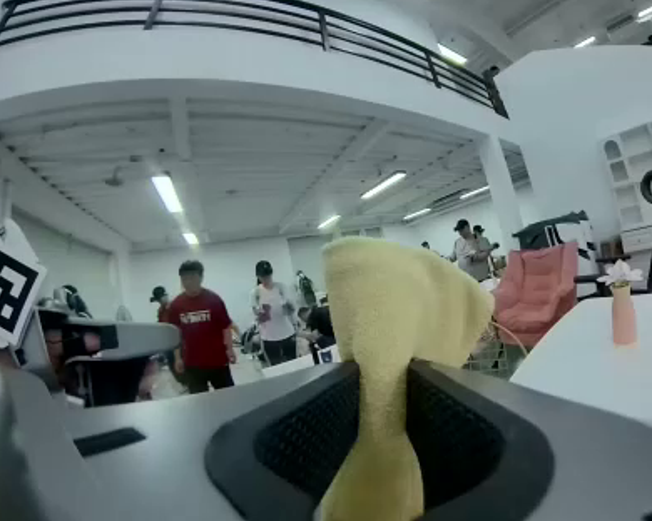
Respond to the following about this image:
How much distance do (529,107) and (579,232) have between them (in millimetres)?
2276

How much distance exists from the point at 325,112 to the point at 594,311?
8.275ft

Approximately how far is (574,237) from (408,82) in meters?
2.256

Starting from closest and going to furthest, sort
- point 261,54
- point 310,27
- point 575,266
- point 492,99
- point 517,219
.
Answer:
point 575,266 < point 261,54 < point 310,27 < point 517,219 < point 492,99

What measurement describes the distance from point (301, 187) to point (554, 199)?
393.0 centimetres

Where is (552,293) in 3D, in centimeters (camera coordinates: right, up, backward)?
(166.7, -29.7, -140.4)

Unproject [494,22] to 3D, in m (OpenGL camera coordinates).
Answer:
(3.528, 5.510, -3.386)

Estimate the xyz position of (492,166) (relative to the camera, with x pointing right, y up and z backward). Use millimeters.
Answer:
(2086, 1203, -2587)

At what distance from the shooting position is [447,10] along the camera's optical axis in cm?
273.4

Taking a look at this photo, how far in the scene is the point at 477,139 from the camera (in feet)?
8.724

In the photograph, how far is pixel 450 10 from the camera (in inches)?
109.26

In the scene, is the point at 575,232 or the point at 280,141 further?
the point at 280,141

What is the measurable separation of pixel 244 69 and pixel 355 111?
0.940m

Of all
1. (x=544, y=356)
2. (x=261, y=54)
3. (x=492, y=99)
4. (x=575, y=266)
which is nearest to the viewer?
(x=544, y=356)

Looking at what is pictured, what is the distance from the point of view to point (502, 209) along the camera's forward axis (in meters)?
2.564

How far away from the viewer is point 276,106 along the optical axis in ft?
6.672

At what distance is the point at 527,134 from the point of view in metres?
2.611

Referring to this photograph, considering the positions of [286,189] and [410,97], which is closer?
[410,97]

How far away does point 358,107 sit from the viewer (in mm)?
1869

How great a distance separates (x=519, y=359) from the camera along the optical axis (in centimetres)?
155.8

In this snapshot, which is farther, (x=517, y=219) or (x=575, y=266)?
(x=517, y=219)

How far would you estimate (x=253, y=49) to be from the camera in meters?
1.459

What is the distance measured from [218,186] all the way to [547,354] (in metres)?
3.926
